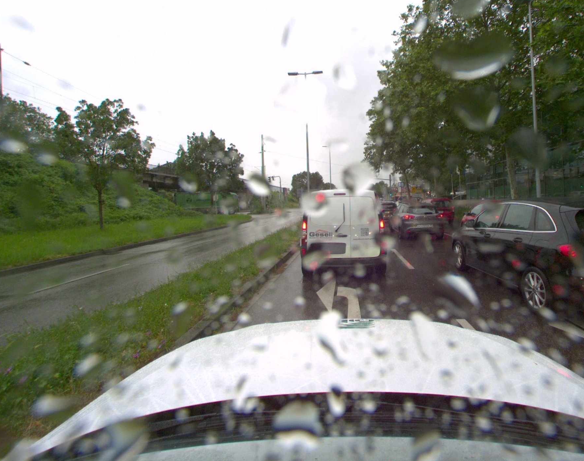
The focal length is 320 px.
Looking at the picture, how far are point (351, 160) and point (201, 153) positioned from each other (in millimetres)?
28640

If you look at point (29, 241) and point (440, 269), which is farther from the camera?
point (29, 241)

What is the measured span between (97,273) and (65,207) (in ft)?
60.3

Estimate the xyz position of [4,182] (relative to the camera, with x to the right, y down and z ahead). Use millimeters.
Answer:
(-17900, -3197, 23451)

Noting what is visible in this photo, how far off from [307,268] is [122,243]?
39.7 feet

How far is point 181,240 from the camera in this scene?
796 inches

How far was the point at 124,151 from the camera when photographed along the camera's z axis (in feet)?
61.5

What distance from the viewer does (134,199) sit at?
106 feet

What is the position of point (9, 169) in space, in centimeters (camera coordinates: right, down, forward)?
(-1847, -419, 2448)

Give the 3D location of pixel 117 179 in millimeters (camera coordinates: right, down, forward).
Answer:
(-10070, -3082, 20618)

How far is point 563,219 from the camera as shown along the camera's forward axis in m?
3.38

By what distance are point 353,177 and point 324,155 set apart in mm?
697

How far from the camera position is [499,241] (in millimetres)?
4607

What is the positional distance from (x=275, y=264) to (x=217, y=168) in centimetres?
3003

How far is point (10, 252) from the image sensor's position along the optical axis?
12.9 m

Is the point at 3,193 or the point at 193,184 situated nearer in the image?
the point at 3,193

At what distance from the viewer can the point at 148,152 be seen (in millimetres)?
20797

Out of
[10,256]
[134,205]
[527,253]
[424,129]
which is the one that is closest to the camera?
[527,253]

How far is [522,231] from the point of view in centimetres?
413

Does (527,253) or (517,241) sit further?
(517,241)

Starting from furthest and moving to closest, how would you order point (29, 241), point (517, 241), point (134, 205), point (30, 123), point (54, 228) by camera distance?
1. point (30, 123)
2. point (134, 205)
3. point (54, 228)
4. point (29, 241)
5. point (517, 241)

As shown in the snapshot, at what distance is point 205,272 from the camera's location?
20.3 ft

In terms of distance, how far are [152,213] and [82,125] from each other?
1353 centimetres
